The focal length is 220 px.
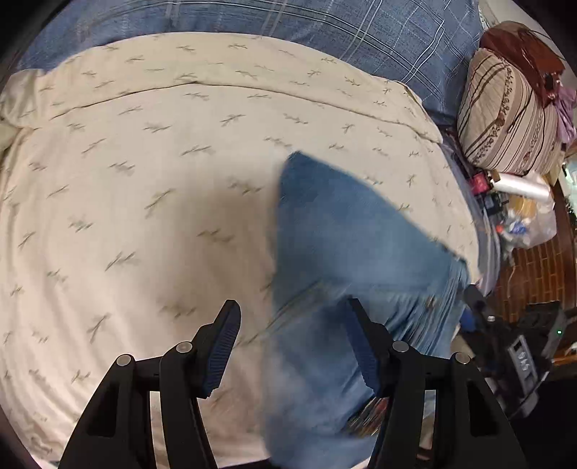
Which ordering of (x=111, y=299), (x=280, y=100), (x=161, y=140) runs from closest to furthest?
(x=111, y=299) < (x=161, y=140) < (x=280, y=100)

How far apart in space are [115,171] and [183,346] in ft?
0.524

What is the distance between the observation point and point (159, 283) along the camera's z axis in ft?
0.448

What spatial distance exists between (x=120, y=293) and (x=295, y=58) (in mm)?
316

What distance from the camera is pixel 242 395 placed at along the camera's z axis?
0.136m

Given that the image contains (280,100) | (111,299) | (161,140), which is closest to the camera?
(111,299)

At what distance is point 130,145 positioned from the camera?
145mm

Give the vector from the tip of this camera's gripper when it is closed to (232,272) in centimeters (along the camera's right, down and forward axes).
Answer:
(-4.2, -1.5, 2.8)

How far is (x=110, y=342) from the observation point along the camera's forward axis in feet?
0.362

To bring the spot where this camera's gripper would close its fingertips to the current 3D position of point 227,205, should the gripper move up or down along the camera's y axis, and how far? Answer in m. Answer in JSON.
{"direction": "up", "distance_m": 0.066}

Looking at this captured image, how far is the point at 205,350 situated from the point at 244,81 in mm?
256

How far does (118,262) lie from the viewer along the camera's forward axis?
0.127 meters

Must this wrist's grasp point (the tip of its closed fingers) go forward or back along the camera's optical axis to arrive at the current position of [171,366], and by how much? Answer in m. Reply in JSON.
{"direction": "back", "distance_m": 0.069}

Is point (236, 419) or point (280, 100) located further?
point (280, 100)

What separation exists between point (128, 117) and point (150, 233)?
12.8cm

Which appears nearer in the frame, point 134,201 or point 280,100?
point 134,201

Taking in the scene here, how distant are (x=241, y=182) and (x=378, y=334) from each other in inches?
5.97

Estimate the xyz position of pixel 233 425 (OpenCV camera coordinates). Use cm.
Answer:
(-4.4, 13.9, 12.6)

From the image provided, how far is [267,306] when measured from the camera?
0.532 feet

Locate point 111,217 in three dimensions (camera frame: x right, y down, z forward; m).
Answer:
(-0.138, -0.021, 0.130)

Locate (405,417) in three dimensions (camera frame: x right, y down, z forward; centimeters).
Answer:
(3.1, 4.7, 4.0)

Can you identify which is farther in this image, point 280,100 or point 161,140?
point 280,100

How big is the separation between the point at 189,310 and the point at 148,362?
76 millimetres

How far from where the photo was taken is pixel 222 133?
0.181 m

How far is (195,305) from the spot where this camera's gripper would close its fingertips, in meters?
0.068

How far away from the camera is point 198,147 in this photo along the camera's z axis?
0.170 metres

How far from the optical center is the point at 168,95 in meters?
0.166
